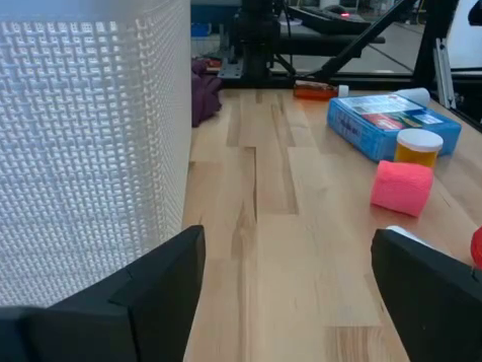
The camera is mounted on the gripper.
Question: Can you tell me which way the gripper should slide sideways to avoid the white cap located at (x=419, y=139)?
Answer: left

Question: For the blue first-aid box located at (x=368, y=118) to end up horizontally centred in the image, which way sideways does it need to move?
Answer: left

